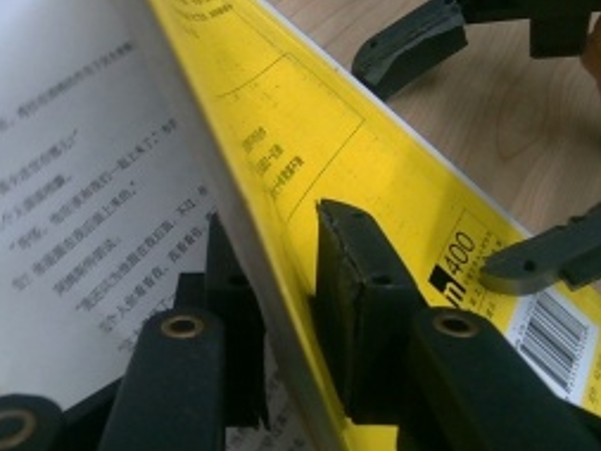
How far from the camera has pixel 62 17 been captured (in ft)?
0.515

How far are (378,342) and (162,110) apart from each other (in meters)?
0.112

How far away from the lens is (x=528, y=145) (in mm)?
233

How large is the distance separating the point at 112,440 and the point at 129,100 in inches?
4.99

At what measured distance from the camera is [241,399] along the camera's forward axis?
0.078 metres

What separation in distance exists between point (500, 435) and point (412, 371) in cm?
2.0

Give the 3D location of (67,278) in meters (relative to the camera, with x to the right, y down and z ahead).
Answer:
(-0.061, 0.014, 0.129)

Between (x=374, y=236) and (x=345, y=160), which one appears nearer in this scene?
(x=374, y=236)

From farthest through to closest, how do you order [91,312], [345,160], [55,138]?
[345,160] → [55,138] → [91,312]

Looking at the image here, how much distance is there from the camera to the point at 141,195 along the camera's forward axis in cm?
14.1

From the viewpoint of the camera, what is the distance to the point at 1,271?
122mm

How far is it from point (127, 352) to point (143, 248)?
1.16 inches

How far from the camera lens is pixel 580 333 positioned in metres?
0.190

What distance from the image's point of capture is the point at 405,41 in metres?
0.189

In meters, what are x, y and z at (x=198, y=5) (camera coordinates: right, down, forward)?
(-0.033, -0.072, 0.164)

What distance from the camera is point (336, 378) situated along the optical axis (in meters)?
0.085

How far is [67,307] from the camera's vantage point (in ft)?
0.390

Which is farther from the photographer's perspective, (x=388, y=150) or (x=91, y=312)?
(x=388, y=150)

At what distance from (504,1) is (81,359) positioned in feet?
0.595

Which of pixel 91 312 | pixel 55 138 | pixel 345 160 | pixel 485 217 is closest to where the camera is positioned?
pixel 91 312

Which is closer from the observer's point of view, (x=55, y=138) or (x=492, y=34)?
(x=55, y=138)

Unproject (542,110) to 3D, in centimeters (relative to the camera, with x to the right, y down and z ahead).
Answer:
(10.8, -5.2, 24.7)

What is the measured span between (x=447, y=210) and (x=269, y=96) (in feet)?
0.236
